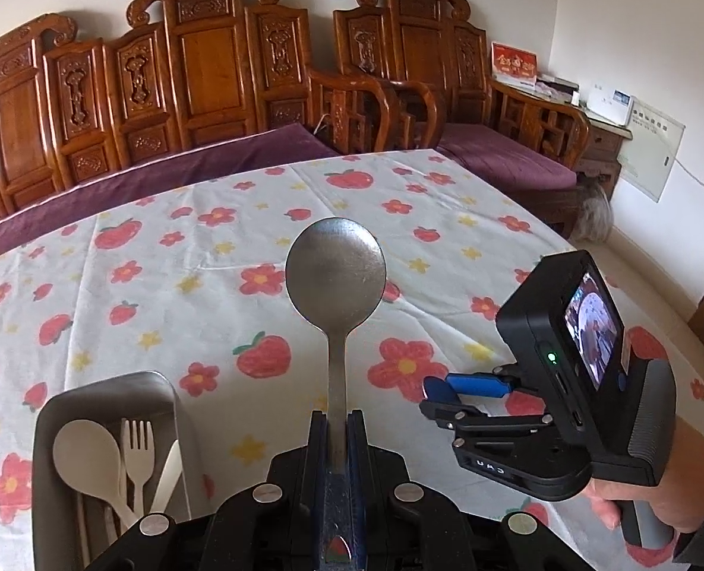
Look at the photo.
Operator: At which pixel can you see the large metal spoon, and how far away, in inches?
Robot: x=337, y=272, 6.3 inches
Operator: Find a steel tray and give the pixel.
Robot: x=110, y=390
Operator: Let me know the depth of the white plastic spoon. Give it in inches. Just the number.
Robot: 7.5
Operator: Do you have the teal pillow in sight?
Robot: no
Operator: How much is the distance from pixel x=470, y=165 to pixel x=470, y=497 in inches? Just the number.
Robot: 35.1
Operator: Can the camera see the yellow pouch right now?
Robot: no
